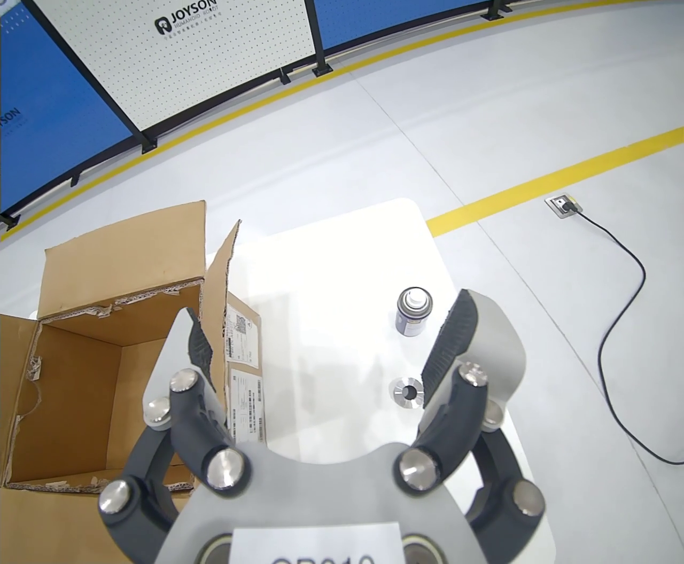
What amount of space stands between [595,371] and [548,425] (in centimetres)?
24.5

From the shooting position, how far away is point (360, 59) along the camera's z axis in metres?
1.872

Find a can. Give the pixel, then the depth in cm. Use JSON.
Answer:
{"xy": [413, 312], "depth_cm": 32.4}

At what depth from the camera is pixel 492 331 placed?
81 mm

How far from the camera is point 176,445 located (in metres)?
0.069

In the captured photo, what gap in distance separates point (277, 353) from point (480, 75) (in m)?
2.183

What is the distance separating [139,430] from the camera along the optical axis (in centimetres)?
41.9

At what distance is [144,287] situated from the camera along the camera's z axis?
33.1 cm

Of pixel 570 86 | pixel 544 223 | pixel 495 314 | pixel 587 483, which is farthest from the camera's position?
pixel 570 86

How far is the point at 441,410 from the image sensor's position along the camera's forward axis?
7.0 cm

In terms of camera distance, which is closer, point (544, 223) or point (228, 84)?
point (544, 223)

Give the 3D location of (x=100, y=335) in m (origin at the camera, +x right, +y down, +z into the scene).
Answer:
(-0.385, 0.077, 0.412)

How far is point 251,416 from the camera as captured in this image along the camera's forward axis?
14.26 inches

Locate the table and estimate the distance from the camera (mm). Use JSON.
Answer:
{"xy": [342, 251], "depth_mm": 485}

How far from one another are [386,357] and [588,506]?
0.830 meters

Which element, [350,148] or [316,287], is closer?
[316,287]

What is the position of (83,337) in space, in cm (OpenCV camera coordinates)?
(-43.1, 8.4, 42.5)

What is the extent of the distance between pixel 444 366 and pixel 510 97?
206.8 cm

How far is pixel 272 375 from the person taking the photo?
1.374ft
